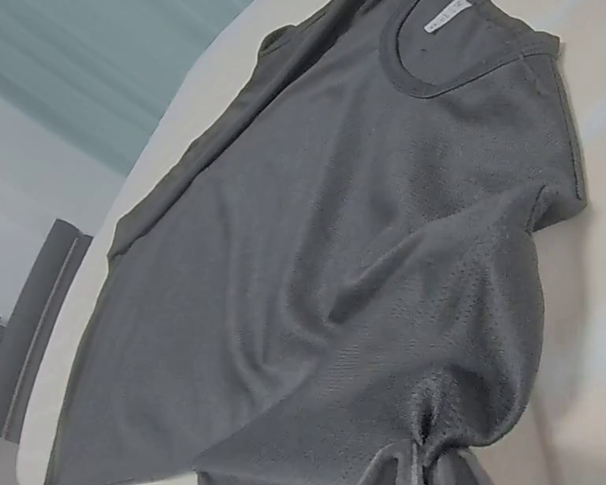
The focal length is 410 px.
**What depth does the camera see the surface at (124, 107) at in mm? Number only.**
2182

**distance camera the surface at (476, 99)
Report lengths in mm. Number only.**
162

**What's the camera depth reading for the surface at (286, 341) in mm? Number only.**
182

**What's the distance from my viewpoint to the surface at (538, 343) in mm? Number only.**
93

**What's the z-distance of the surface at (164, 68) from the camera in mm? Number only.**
1928

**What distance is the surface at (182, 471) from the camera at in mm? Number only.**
214

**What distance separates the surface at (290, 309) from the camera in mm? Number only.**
187

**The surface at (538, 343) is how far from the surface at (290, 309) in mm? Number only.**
115

